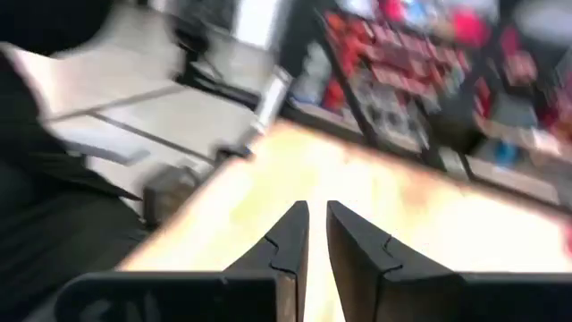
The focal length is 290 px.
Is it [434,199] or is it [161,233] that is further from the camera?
[434,199]

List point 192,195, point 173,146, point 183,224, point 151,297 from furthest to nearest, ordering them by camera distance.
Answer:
point 173,146 > point 192,195 > point 183,224 > point 151,297

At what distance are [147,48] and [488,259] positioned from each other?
13.967 ft

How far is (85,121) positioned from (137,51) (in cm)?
206.1

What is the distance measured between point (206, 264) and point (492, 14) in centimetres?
63.3

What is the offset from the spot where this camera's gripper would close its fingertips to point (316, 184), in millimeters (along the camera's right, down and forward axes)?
(37, 17, 353)

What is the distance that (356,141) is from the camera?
0.669m

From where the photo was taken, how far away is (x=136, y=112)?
89.56 inches

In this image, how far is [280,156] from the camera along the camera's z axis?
0.511 metres

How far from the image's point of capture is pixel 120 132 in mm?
1963

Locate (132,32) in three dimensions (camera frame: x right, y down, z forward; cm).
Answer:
(-208.6, -174.7, 386.3)

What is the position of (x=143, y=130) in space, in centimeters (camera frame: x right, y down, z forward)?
(-103.0, -22.9, 205.9)

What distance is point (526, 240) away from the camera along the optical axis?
508 mm

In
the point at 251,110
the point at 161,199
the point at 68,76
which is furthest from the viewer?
the point at 68,76

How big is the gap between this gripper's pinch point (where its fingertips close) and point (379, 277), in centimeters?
5.2

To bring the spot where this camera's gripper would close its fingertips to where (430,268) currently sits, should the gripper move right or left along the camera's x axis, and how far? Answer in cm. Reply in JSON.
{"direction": "right", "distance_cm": 1.8}

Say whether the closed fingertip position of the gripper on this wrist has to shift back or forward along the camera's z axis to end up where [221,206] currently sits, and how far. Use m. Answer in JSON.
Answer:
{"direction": "forward", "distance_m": 0.236}

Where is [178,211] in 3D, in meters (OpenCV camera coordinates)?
(-0.114, 0.051, 0.300)

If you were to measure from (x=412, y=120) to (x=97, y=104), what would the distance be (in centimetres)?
239.0

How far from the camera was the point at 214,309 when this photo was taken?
0.117ft

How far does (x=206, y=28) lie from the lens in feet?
2.117

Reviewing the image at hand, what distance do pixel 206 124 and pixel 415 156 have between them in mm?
2084

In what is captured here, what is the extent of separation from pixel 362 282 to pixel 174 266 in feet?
0.753

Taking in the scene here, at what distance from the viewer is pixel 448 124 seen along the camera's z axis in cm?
61.6

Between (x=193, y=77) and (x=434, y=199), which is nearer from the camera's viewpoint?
(x=434, y=199)

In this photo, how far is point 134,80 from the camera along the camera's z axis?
114.86 inches

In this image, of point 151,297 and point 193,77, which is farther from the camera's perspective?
point 193,77
